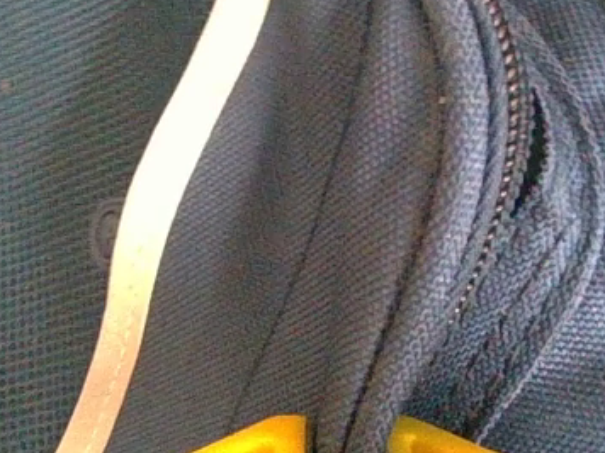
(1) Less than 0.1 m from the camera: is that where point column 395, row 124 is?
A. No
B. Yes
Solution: B
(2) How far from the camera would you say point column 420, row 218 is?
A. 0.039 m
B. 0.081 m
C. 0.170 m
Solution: B
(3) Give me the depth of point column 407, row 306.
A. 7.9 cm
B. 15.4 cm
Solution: A
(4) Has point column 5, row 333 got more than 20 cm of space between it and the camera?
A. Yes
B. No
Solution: B
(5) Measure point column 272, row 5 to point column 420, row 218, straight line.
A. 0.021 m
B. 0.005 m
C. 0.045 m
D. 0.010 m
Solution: C
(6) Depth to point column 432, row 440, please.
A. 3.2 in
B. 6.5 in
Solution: A
